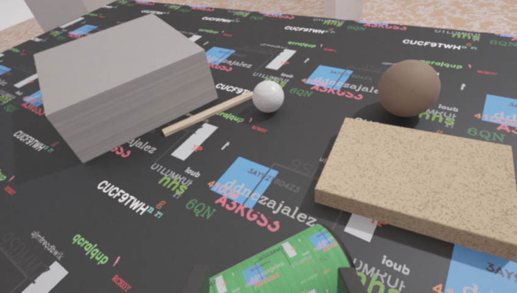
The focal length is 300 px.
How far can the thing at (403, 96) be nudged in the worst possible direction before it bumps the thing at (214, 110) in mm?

175 millimeters

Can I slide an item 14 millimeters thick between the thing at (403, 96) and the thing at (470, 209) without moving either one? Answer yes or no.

yes

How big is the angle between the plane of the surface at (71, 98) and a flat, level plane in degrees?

0 degrees

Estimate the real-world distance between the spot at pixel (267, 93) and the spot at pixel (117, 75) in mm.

196 millimeters

